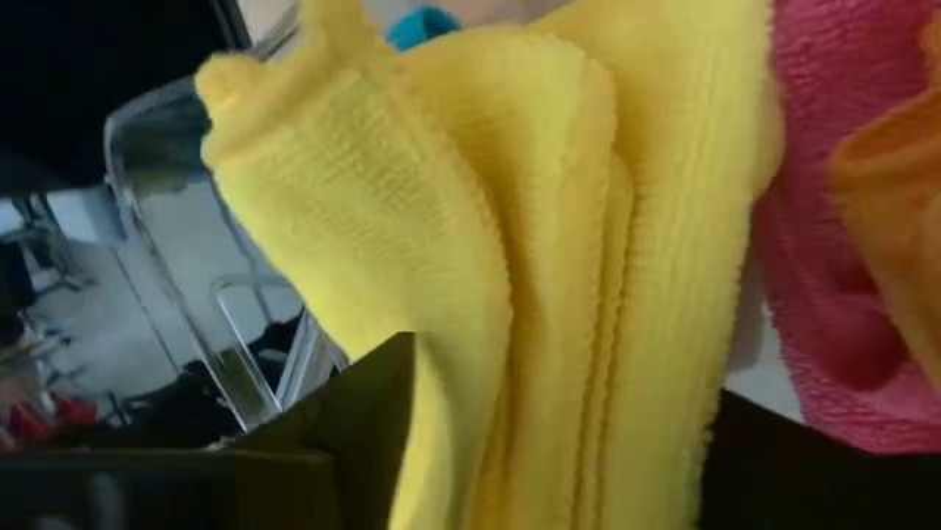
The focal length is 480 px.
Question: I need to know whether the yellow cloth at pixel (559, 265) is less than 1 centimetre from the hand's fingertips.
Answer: no

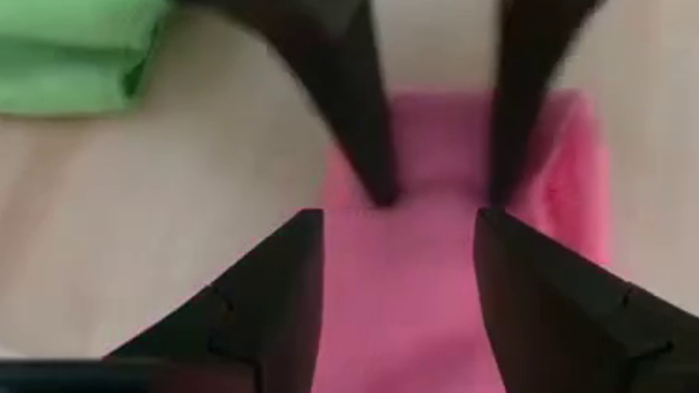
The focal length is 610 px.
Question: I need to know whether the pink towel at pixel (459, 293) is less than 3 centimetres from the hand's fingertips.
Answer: no

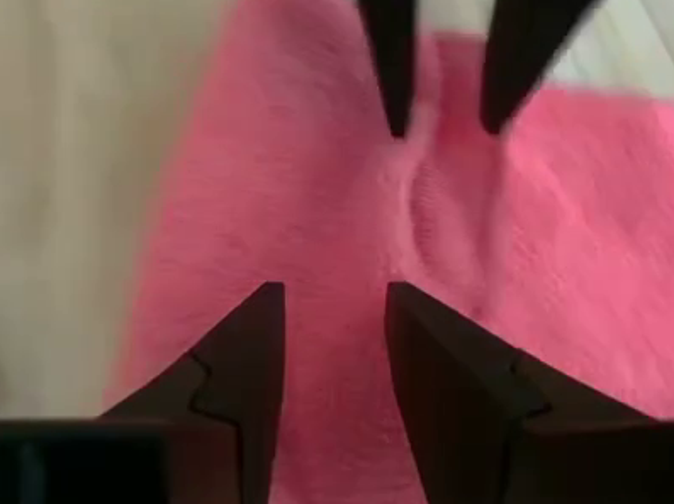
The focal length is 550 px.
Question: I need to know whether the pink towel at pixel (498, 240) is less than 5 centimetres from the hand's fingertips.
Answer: no

